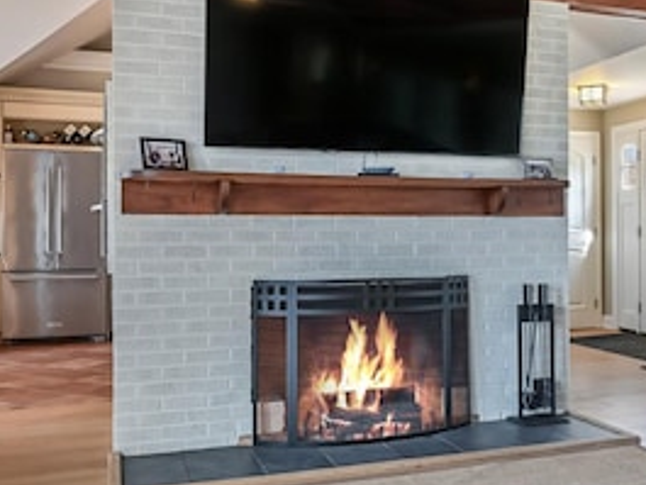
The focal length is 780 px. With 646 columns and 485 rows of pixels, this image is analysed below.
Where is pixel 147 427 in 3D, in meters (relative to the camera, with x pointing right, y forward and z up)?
(-0.78, 3.61, -0.83)

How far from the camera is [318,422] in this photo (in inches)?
147

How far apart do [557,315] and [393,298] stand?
102 centimetres

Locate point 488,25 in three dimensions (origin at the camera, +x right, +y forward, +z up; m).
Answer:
(0.86, 3.93, 1.11)

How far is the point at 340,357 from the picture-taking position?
3.78 meters

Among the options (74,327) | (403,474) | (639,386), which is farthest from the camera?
(74,327)

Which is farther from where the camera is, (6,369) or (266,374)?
(6,369)

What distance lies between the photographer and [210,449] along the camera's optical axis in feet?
12.0

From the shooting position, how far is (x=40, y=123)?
7.82 meters

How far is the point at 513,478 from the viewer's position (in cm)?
324

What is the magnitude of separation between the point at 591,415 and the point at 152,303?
8.20 feet

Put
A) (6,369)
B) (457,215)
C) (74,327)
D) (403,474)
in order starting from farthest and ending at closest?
1. (74,327)
2. (6,369)
3. (457,215)
4. (403,474)

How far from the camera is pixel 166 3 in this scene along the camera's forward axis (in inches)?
141

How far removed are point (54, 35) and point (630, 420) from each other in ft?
16.3

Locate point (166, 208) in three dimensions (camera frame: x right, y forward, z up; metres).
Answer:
(-0.69, 3.59, 0.16)

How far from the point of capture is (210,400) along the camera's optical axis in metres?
3.69

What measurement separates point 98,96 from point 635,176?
17.9 feet

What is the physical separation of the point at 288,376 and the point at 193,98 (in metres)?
1.35

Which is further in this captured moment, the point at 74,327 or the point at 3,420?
the point at 74,327

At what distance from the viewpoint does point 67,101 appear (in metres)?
7.61

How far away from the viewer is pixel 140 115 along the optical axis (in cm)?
356

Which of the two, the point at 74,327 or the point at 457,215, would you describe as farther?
the point at 74,327

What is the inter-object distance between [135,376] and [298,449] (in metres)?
0.81
